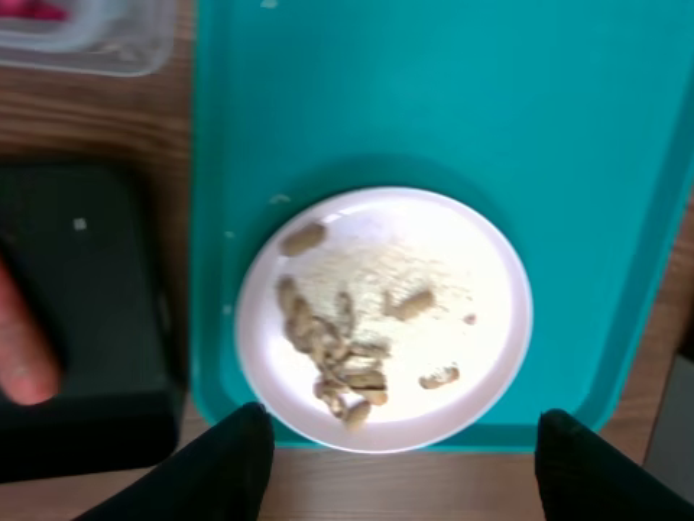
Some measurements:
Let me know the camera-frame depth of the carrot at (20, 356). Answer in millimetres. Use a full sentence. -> The distance between the lens and the carrot at (20, 356) is 261 millimetres.
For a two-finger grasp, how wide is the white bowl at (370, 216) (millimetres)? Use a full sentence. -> The physical width of the white bowl at (370, 216) comes out to 191 millimetres.
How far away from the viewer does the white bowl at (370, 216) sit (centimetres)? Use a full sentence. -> The white bowl at (370, 216) appears at a camera distance of 28.8 centimetres.
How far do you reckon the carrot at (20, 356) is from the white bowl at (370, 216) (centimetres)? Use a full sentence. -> The distance separating the carrot at (20, 356) and the white bowl at (370, 216) is roughly 21.3 centimetres.
